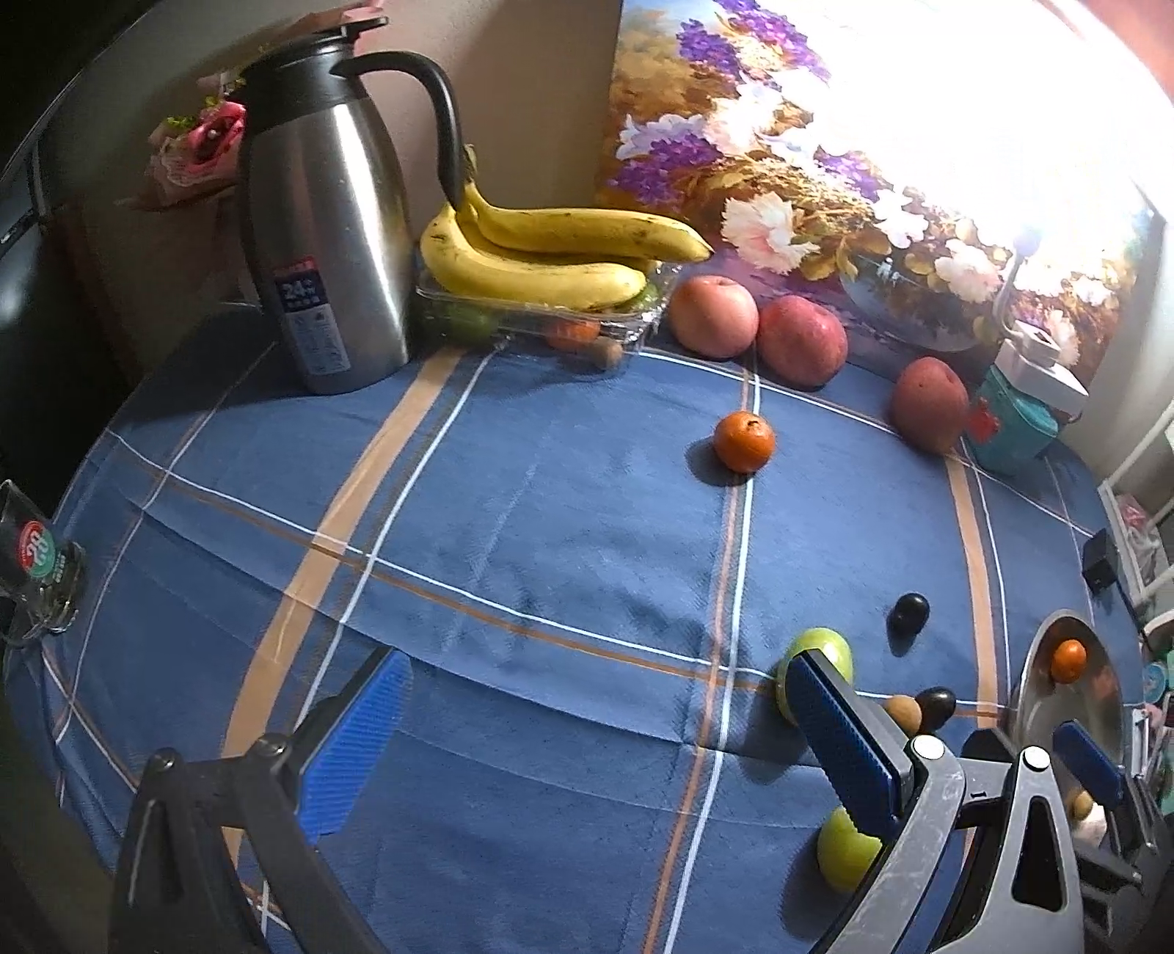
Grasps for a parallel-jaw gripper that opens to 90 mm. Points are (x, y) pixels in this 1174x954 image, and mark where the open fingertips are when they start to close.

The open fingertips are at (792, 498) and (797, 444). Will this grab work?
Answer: No

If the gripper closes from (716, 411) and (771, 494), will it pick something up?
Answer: Yes

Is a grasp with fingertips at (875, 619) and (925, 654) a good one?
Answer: No

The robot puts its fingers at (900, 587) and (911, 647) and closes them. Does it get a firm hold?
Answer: Yes

